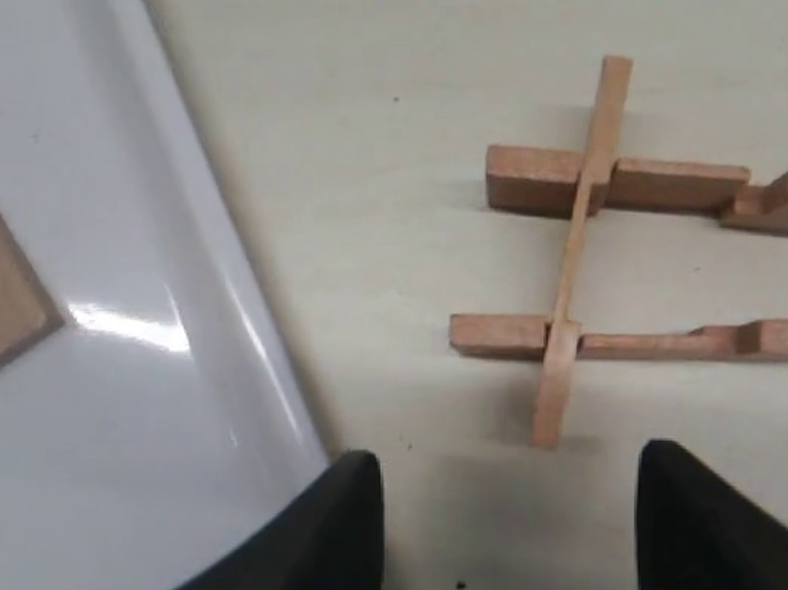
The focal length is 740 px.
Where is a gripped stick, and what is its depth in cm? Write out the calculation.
Location: (615, 71)
Endpoints: (541, 447), (618, 58)
Size in pixels = √((618 - 541)² + (447 - 58)²) = 397 px
Physical size ≈ 7.7 cm
Distance from the camera = focal length × physical size / size in pixels = 740 × 7.7 / 397 = 14.4 cm
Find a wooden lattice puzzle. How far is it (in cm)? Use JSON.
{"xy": [551, 183], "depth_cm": 14.8}
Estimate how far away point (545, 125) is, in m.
0.170
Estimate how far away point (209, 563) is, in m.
0.160
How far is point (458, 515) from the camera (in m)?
0.161
